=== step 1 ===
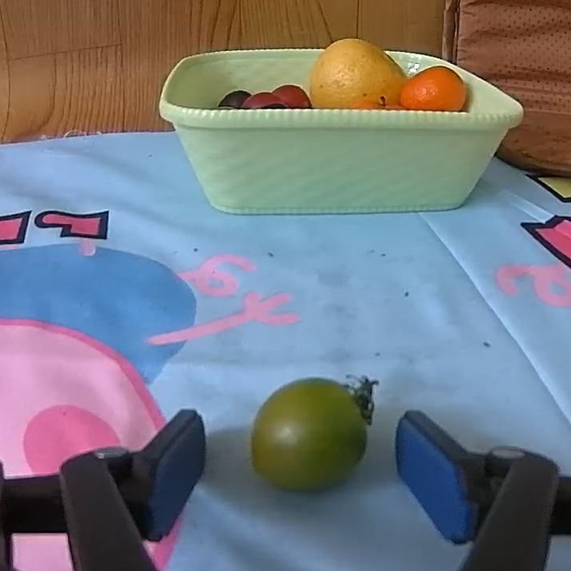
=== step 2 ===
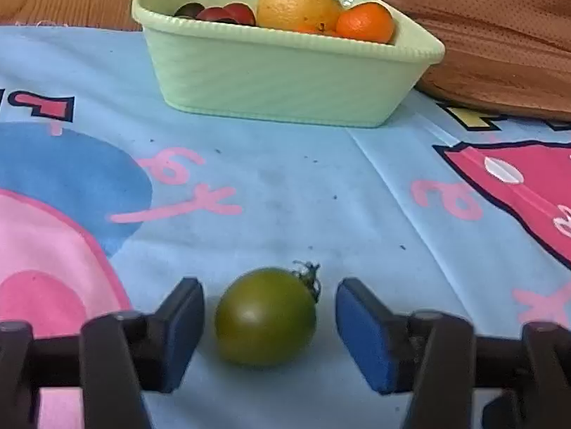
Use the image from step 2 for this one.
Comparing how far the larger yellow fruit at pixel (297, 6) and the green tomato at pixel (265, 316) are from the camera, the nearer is the green tomato.
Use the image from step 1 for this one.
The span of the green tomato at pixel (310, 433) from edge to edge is 2.8 cm.
